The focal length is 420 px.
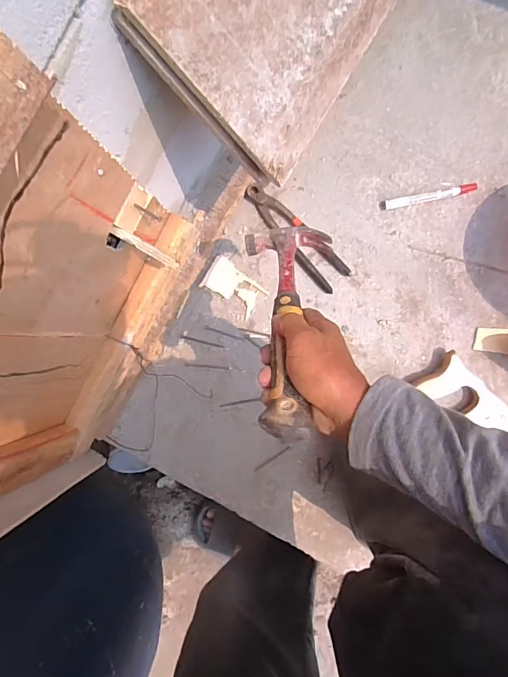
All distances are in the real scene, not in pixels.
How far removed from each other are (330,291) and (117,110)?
1.413 feet

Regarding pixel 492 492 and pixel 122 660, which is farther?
pixel 122 660

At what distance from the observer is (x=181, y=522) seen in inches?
42.96

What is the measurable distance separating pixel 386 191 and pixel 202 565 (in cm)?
98.9

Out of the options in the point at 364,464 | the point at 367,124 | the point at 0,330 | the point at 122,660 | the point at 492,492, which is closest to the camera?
the point at 492,492

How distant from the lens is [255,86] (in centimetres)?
39.8

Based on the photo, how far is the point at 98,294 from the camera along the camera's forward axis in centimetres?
53.5

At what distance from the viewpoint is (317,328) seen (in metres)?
0.340

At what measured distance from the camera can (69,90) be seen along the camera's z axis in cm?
34.2

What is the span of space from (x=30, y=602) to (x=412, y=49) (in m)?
1.027

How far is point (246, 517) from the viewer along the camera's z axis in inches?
28.44

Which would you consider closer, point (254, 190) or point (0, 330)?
point (0, 330)

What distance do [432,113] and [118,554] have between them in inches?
37.17

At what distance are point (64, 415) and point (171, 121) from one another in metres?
0.447

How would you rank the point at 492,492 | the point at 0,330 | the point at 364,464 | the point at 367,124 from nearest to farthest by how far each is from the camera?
the point at 492,492 < the point at 364,464 < the point at 0,330 < the point at 367,124

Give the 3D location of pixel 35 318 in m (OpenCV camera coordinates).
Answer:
(-0.231, -0.021, 0.439)

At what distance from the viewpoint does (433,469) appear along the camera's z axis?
0.271 meters

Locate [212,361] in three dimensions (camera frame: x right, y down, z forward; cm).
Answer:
(-7.2, 4.0, 72.6)

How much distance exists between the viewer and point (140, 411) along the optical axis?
2.413ft

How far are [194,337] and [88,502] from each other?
0.329 metres

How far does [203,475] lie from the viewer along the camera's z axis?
73.1cm

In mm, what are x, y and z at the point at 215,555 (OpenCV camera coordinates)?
(-98, 555, 1063)

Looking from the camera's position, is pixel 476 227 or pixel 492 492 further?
pixel 476 227
